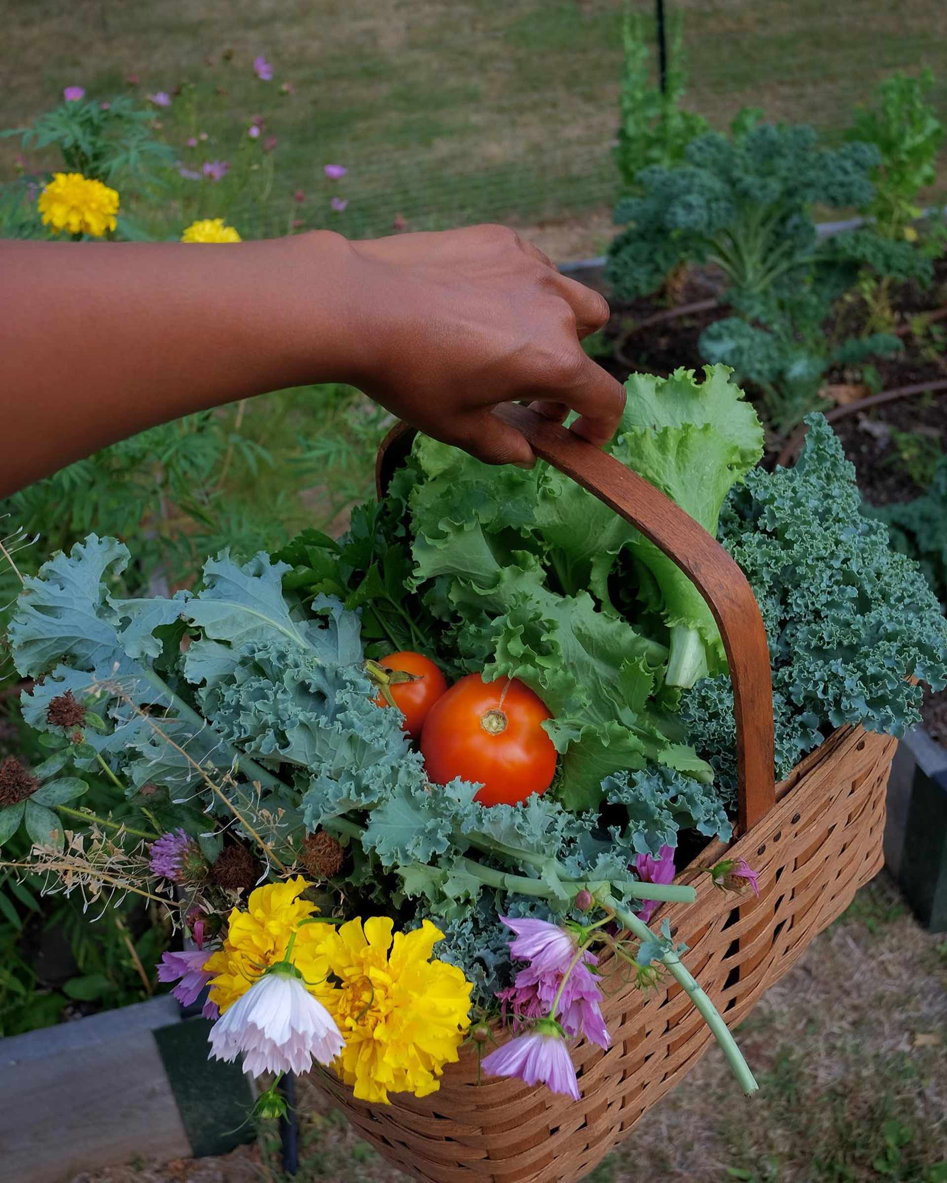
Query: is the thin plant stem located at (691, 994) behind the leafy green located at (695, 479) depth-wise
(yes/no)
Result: no
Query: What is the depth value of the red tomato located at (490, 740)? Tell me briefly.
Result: Estimated at 85 cm.
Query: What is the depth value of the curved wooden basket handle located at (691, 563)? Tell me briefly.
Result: Around 78 cm.
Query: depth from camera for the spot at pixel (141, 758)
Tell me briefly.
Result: Roughly 86 cm.
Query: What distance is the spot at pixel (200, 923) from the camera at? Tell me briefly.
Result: Approximately 80 cm.
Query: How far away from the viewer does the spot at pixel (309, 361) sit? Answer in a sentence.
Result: The spot at pixel (309, 361) sits about 72 cm away.
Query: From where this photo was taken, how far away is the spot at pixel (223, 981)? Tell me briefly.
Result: 76 cm from the camera.
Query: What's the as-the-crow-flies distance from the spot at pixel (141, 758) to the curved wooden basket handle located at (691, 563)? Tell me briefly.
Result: ~32 cm
